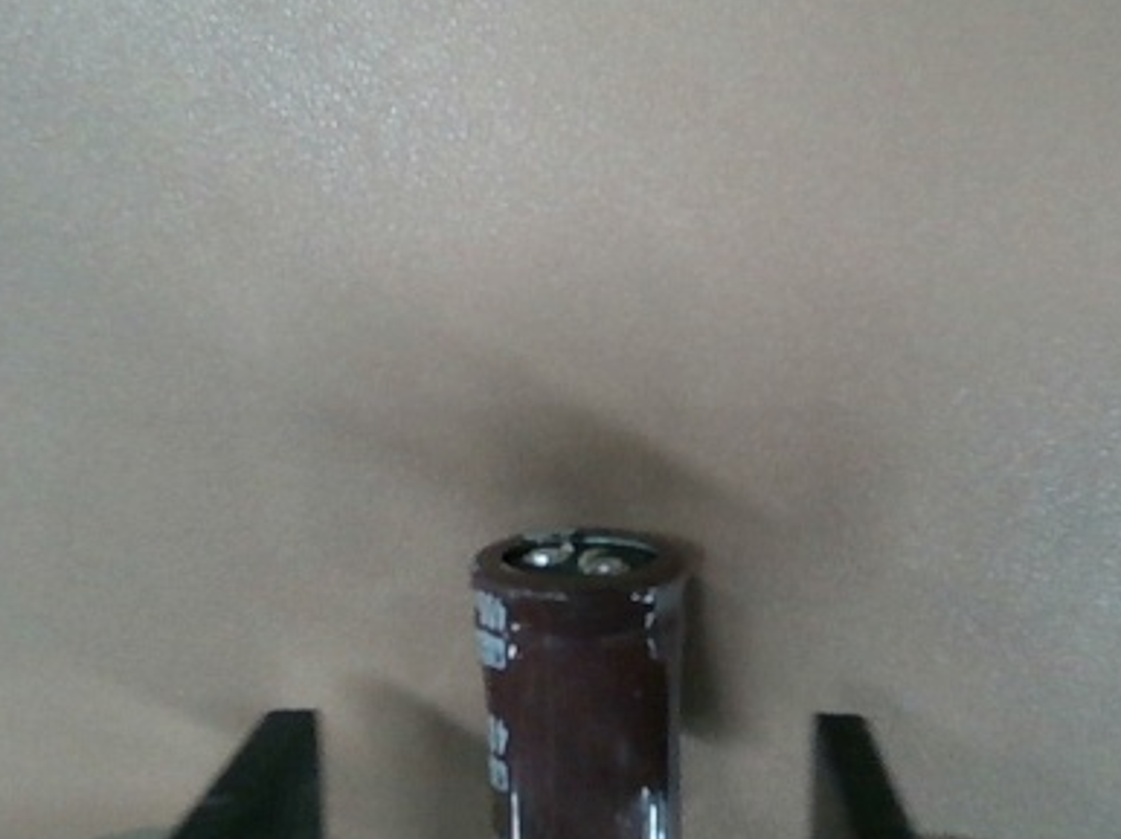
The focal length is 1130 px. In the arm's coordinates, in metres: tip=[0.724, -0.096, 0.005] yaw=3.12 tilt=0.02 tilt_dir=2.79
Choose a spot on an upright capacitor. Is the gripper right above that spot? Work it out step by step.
Upright capacitor: pixel (582, 811)
Where the gripper would land: (563, 798)
Gap right in the image ≈ 0.004 m
Gap up in the image ≈ 0.007 m
Image right, in the arm's axes = (cos(yaw), sin(yaw)) = (cos(3.12), sin(3.12)) = (-1.000, 0.022)
Image up, in the arm's axes = (-sin(yaw), cos(yaw)) = (-0.022, -1.000)
Move = gap right × image right + gap up × image up = 0.004 × (-1.000, 0.022) + 0.007 × (-0.022, -1.000) = (-0.004, -0.007) m
Goal = tip + move = (0.724, -0.096) + (-0.004, -0.007) = (0.720, -0.103) m
Length of the move = √((-0.004)² + (-0.007)²) = 0.008 m
Lined up (within 0.02 m)? 0.008 < 0.02, so yes
